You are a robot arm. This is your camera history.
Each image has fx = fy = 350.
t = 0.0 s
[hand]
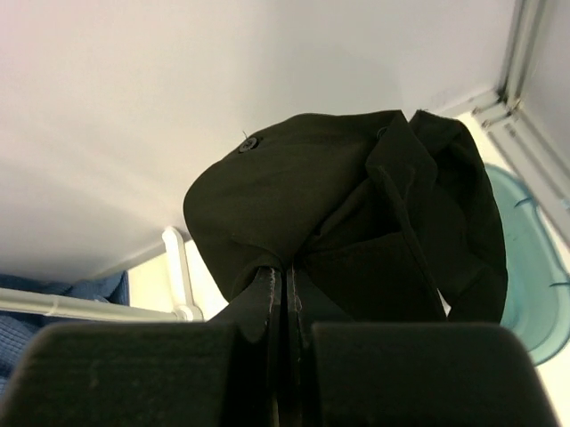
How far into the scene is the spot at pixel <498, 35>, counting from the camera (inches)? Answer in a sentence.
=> The camera is 18.7 inches from the spot at pixel <498, 35>.
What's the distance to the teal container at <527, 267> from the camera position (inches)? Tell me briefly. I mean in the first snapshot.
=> Close to 16.2 inches.
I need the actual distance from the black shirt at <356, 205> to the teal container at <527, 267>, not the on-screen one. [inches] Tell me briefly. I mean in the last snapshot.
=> Around 14.5 inches, point to point.
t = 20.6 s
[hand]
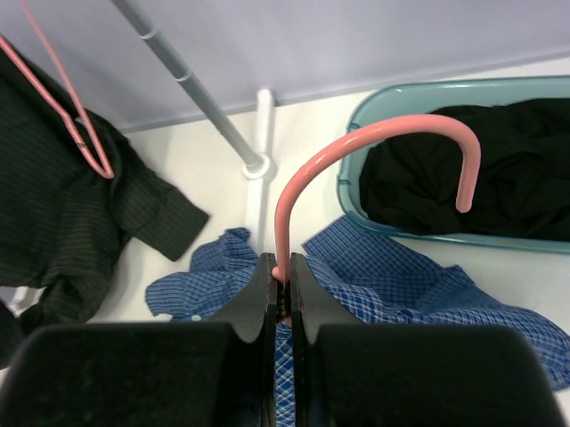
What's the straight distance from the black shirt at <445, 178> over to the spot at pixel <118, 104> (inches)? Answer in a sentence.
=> It's about 27.9 inches.
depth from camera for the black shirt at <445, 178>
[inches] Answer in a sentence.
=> It's about 17.5 inches away.
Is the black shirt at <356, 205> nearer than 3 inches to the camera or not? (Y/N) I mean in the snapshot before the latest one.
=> N
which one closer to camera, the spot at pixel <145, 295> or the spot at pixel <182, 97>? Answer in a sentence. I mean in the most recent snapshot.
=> That would be the spot at pixel <145, 295>.
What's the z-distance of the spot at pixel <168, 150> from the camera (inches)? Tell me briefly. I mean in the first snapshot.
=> About 19.7 inches.
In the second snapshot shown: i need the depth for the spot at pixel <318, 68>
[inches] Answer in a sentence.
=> That's 25.8 inches.
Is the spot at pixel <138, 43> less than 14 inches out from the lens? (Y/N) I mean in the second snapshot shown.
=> N
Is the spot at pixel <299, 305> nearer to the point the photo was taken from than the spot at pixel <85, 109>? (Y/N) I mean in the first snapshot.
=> Y
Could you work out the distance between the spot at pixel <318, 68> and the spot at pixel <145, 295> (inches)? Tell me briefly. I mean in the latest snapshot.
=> 20.3 inches
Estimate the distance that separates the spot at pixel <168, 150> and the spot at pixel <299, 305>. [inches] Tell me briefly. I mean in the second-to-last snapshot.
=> approx 18.2 inches
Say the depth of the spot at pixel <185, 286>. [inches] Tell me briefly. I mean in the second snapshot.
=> Maybe 21.3 inches.
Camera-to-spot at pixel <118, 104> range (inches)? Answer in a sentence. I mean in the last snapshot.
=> I'd estimate 30.9 inches.
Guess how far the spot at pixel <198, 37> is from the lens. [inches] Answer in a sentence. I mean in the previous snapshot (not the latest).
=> It's about 14.6 inches away.
